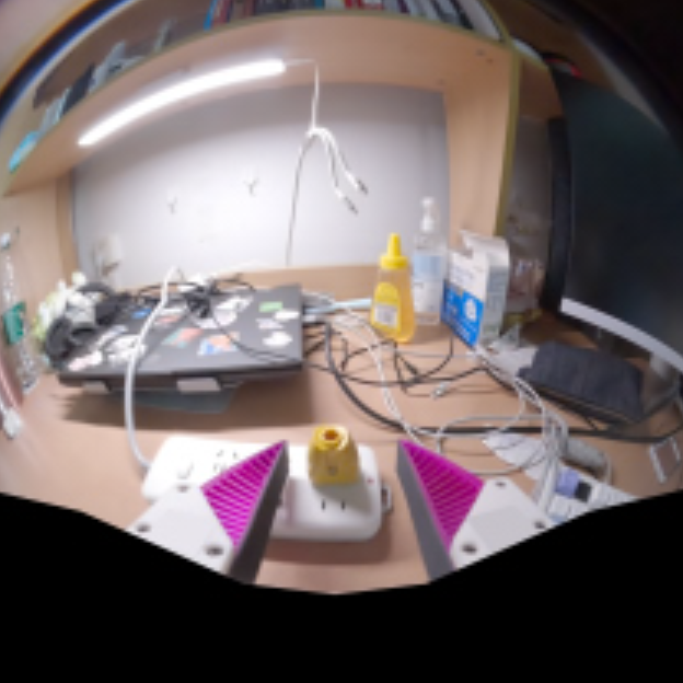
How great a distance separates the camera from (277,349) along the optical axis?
0.919ft

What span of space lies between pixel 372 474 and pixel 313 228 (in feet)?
1.857

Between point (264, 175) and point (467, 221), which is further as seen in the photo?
point (264, 175)

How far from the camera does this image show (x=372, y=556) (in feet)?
0.490

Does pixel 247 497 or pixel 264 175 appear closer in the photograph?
pixel 247 497

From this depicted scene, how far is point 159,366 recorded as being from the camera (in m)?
0.254

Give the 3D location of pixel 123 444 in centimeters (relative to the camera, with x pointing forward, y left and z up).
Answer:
(22.2, 23.2, -11.3)

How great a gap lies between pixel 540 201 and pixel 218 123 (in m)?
0.847

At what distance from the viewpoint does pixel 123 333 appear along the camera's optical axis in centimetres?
33.0

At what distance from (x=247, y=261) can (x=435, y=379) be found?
523mm

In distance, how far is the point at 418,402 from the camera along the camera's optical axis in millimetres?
295

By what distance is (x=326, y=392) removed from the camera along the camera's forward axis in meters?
0.316

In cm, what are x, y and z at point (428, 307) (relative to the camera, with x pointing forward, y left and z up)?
(44.9, -14.1, 5.5)

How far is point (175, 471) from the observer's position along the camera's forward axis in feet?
0.577

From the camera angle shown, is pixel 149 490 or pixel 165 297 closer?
pixel 149 490

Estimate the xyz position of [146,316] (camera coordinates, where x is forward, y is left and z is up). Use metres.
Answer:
(0.379, 0.311, 0.037)

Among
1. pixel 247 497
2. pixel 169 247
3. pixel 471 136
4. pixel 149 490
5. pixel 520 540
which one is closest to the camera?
pixel 520 540

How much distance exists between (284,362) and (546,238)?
589 millimetres

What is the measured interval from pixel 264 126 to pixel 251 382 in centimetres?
55.7

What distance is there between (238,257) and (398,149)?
46.0 centimetres

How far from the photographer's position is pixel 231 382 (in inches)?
10.49

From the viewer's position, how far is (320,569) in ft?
0.462

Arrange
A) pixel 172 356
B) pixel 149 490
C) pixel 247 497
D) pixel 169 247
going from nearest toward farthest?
pixel 247 497 → pixel 149 490 → pixel 172 356 → pixel 169 247
